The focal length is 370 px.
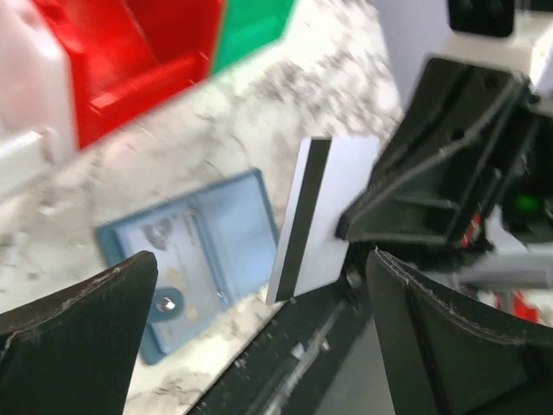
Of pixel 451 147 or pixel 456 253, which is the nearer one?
pixel 451 147

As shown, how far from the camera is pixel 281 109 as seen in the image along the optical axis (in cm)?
40.7

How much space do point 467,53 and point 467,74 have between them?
0.081 feet

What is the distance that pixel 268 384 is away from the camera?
351mm

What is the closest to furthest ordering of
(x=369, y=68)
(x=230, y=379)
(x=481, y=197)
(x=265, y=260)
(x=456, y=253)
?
1. (x=481, y=197)
2. (x=230, y=379)
3. (x=265, y=260)
4. (x=456, y=253)
5. (x=369, y=68)

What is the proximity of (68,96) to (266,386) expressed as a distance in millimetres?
294

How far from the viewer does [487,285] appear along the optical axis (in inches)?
27.79

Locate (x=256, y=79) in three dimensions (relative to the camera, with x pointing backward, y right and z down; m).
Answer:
(-0.379, -0.020, -0.129)

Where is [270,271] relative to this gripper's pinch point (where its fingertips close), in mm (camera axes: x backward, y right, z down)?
(-201, -1, 40)

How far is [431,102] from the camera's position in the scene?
0.212m

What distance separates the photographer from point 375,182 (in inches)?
7.67

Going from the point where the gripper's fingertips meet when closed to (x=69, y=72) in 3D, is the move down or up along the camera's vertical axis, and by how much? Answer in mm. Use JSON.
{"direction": "up", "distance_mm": 81}

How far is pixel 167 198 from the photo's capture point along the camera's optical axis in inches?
11.25

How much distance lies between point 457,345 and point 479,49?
0.670ft

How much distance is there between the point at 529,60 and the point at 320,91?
29.1 cm

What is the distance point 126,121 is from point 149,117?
51mm

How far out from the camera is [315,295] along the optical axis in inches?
16.63

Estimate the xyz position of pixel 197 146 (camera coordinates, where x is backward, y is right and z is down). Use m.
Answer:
(-0.313, -0.066, -0.051)

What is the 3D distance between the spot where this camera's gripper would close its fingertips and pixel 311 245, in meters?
0.041

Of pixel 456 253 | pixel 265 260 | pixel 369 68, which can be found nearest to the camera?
pixel 265 260

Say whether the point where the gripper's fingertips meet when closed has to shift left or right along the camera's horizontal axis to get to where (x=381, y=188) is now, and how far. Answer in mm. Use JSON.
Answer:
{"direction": "right", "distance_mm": 59}

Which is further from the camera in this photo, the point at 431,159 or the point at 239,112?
the point at 239,112

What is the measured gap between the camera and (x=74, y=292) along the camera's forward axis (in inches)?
3.87

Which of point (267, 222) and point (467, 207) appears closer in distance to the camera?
point (467, 207)

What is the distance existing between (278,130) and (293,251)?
0.246 meters

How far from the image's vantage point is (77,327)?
0.293 feet

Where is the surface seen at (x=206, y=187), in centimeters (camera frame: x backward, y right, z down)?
(-30.9, -5.7, -1.7)
